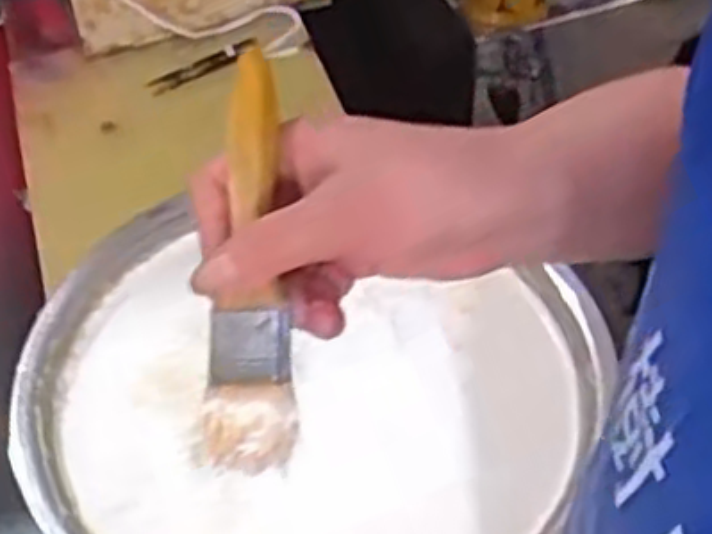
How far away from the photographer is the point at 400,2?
1238 millimetres

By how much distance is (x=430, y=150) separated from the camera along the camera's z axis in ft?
1.366

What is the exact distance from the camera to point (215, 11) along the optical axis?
1.006 meters

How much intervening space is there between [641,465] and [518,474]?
342 millimetres

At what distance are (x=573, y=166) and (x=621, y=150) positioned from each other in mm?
18

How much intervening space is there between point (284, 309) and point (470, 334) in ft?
0.904

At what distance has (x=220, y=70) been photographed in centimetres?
97.5

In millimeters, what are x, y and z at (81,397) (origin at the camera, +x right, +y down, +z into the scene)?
(-168, 80, 663)

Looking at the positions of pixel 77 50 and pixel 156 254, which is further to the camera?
pixel 77 50

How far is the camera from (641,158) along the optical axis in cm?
41.1

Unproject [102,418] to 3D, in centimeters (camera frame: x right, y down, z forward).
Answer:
(-15.2, 9.1, 65.2)

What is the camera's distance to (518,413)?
645mm

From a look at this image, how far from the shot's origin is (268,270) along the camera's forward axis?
0.399 metres

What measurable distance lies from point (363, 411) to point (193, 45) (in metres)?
0.492

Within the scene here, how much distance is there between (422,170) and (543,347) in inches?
10.87

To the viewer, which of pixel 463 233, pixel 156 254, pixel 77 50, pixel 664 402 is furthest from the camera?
pixel 77 50

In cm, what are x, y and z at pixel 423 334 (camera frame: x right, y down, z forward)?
(3.9, 4.0, 65.8)

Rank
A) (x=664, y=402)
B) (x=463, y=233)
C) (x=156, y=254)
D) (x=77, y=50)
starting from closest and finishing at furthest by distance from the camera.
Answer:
(x=664, y=402) < (x=463, y=233) < (x=156, y=254) < (x=77, y=50)

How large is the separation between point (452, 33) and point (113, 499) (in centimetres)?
85.6

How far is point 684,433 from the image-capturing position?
0.265m

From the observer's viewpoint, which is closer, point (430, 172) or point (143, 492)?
point (430, 172)

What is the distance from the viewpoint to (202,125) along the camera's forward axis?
95.5 cm
